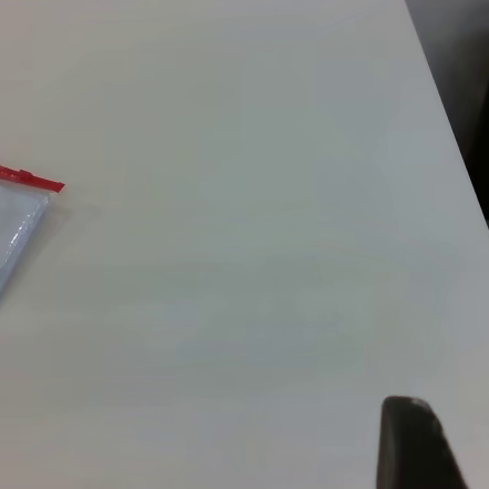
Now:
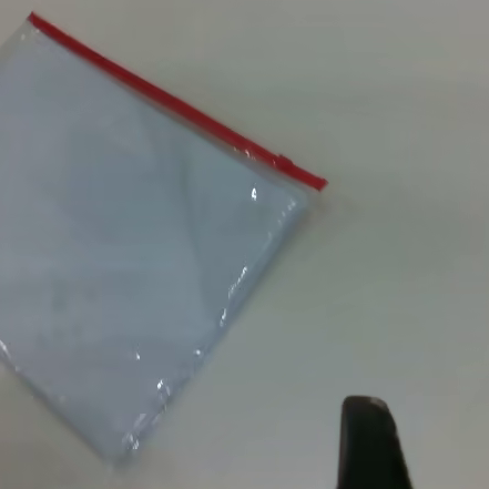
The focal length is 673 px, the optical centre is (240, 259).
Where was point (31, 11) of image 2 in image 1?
out of view
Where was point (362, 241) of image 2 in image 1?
[98, 225]
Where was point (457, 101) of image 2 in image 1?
[161, 118]
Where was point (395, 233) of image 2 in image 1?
[125, 215]
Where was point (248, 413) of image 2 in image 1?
[12, 375]
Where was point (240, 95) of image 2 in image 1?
out of view
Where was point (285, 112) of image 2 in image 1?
[21, 139]
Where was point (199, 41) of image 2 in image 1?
out of view
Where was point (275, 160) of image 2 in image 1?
[15, 174]
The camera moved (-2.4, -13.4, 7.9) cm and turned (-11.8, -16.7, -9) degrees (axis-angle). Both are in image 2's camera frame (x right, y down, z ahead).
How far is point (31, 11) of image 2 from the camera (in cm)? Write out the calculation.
Same point in image 1: out of view, so can't triangulate
Depth ≈ 59.6 cm
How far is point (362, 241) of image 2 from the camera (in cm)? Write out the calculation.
Same point in image 1: (98, 225)
Lens distortion: small
Without the rotation = (98, 225) rotated by (11.8, 16.7, 9) degrees = (313, 77)
Disparity in y = 77 - 241 = -164 px
Pixels from centre = 77 - 259 = -182 px
Depth = (focal length * move down - pixels from centre * move ahead) / disparity = (673 * (-13.4) - (-182) * 7.9) / (-164) = (-9018.2 - (-1437.8)) / (-164) = -7580.4 / (-164) = 46.2 cm
